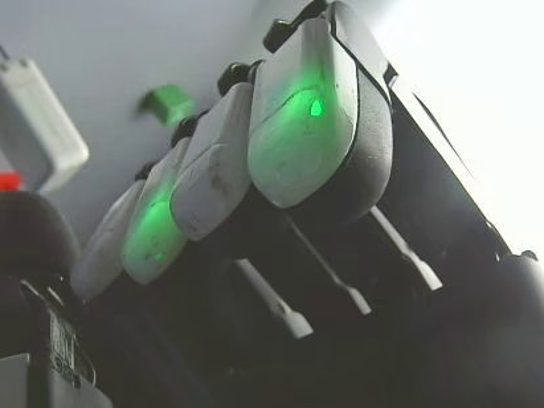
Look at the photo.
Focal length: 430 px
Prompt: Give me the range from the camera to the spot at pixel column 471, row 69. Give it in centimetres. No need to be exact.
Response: Depth: 46 centimetres.

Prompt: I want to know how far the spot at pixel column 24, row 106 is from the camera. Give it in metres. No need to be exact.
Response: Depth: 0.29 metres.

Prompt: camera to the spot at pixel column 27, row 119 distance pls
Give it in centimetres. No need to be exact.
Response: It's 28 centimetres away.

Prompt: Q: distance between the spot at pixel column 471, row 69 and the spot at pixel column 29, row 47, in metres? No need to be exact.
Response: Roughly 0.40 metres.

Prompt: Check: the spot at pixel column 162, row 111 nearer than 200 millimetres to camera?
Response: no

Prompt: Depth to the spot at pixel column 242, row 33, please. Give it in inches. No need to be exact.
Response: That's 18 inches.

